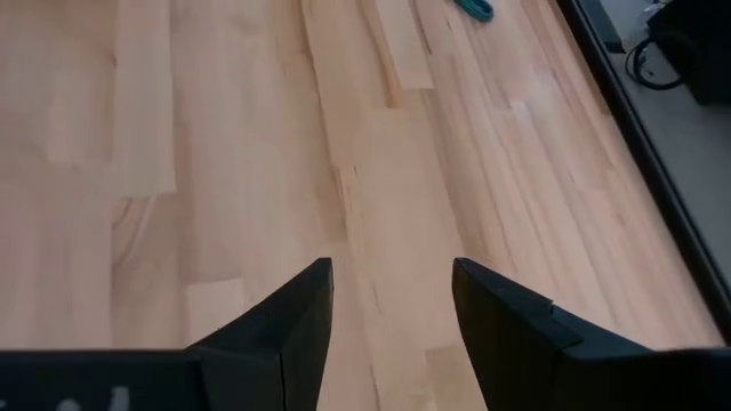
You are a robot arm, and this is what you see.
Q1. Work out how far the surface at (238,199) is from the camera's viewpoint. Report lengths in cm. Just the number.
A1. 31.8

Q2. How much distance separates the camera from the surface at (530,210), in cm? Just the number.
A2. 39.5

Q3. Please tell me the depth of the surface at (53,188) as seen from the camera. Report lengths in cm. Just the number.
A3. 28.4

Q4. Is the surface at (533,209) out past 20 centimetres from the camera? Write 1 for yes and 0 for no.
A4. 1

